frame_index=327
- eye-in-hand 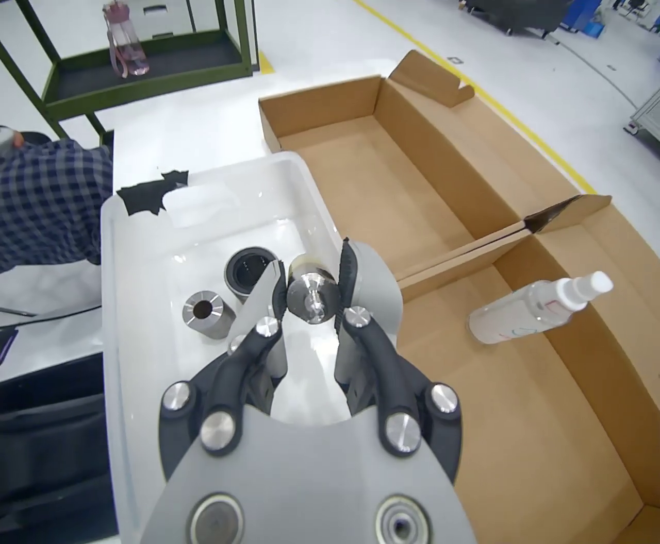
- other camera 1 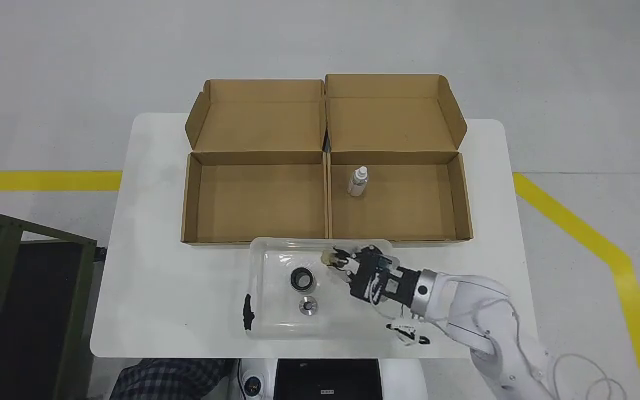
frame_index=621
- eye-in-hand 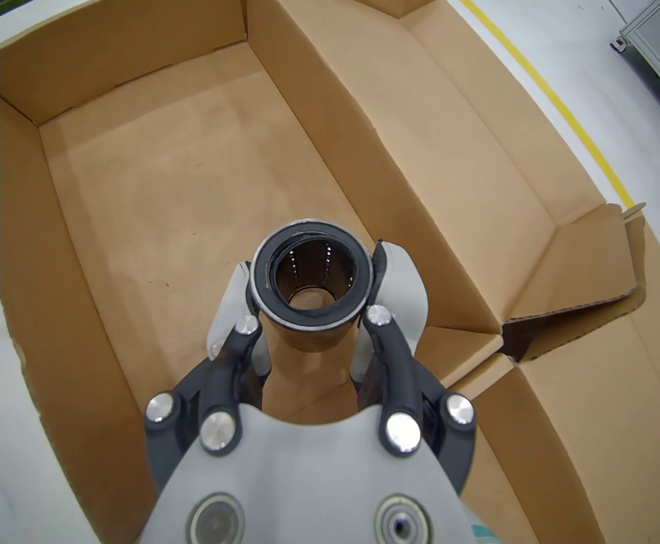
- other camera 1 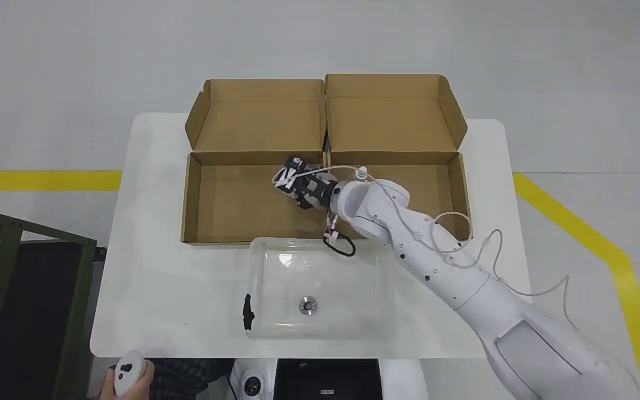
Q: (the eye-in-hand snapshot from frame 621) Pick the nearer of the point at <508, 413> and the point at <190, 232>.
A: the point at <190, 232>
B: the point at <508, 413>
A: B
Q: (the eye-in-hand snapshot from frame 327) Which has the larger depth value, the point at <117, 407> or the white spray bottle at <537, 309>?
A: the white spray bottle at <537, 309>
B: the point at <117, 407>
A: A
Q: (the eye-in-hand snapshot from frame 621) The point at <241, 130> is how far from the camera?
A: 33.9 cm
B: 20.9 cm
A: B
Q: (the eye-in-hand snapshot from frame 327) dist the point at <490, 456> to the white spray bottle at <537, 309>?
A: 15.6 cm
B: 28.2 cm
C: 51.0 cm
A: A
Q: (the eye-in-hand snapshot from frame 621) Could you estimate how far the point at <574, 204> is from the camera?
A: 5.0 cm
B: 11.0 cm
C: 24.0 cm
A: C
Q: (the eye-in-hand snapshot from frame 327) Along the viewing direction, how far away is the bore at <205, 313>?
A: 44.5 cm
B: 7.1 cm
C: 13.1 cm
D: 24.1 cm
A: D
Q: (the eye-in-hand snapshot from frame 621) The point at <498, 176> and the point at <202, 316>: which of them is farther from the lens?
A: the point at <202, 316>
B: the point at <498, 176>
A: B
